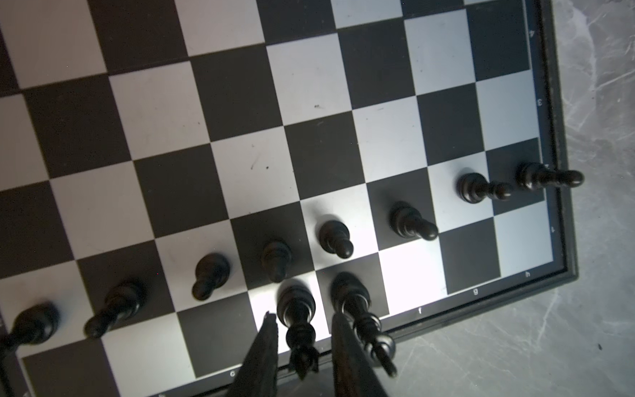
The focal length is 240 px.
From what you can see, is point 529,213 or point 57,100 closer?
point 57,100

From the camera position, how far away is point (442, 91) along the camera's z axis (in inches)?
5.16

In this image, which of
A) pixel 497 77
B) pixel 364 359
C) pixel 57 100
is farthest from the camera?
pixel 497 77

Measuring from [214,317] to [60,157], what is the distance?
98 mm

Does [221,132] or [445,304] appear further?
[445,304]

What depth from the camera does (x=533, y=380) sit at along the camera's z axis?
0.626ft

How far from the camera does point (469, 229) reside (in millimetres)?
143

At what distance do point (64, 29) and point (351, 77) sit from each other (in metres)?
0.13

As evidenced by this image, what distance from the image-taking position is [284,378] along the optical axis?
13.5 centimetres

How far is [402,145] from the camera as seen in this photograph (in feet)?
0.43

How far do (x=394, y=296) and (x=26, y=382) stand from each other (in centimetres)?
18.4

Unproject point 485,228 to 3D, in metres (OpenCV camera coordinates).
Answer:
(0.096, 0.016, 0.145)

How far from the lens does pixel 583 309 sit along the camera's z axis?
0.631 feet

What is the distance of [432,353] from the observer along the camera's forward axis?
0.17m

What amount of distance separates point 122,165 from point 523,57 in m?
0.21

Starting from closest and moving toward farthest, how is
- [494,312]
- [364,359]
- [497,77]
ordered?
[364,359] < [497,77] < [494,312]

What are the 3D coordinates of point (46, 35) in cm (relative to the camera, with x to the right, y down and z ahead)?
(-11.7, -6.6, 9.6)

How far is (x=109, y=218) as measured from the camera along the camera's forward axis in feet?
0.35

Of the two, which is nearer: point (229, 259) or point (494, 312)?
point (229, 259)

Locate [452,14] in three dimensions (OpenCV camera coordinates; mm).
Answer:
(70, -91, 128)

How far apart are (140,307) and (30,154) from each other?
80mm

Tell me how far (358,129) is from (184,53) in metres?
0.09

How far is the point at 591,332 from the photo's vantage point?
0.20 m
